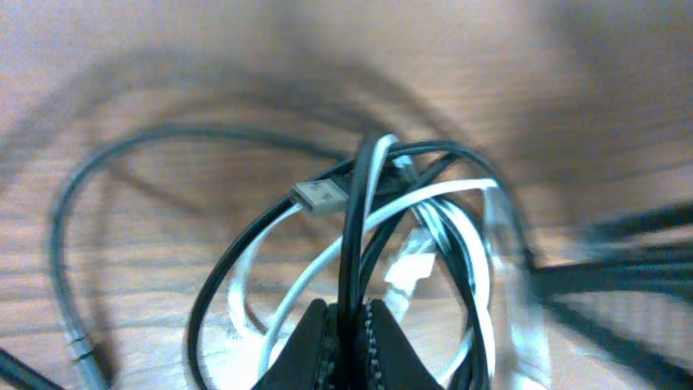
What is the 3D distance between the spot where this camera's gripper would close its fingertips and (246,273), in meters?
0.085

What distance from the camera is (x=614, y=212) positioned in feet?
0.705

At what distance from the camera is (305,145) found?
17.9cm

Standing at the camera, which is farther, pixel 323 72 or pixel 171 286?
pixel 323 72

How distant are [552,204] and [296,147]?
0.500 ft

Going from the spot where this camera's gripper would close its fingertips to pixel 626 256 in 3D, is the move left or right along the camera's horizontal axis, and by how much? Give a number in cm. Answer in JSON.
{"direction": "right", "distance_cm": 9.4}

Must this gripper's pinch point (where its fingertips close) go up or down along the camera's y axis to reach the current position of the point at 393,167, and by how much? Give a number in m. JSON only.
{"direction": "up", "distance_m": 0.048}

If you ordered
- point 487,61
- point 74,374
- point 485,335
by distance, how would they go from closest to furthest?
point 74,374, point 485,335, point 487,61

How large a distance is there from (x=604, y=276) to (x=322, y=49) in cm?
16.1

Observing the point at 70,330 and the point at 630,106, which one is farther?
the point at 630,106

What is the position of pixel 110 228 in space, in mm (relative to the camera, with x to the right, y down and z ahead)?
(-107, 15, 156)

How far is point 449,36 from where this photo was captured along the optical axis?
0.204 meters

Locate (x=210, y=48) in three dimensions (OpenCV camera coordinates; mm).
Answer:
(-69, -74, 175)

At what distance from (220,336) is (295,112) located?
0.114m

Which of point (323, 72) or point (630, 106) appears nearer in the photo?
point (323, 72)

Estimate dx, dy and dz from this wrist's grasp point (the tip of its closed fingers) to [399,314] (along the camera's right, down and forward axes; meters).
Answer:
(0.026, 0.027, 0.085)

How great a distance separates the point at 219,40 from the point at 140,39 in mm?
36

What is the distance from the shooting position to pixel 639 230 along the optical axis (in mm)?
169

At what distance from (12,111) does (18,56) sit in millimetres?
25

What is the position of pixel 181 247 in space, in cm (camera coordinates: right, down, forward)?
(-7.7, 2.4, 16.2)

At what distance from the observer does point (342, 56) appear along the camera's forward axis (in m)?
0.189

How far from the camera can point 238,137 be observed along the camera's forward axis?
17.3cm

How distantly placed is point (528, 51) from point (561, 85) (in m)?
0.029

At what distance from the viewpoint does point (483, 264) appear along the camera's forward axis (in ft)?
0.597

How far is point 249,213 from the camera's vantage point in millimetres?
170

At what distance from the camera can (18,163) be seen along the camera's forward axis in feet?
0.498

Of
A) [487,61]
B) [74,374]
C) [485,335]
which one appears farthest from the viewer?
[487,61]
